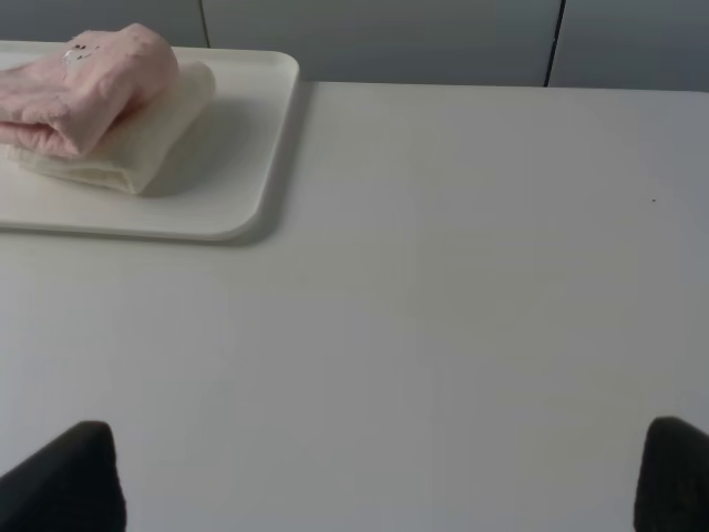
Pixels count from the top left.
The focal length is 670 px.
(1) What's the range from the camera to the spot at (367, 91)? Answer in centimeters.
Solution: 64.0
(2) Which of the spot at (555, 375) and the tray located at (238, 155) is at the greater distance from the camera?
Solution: tray located at (238, 155)
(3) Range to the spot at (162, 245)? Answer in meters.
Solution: 0.509
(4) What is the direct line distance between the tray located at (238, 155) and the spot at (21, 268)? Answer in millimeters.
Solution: 192
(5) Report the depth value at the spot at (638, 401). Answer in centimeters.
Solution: 42.6
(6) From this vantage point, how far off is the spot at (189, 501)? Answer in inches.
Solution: 15.0
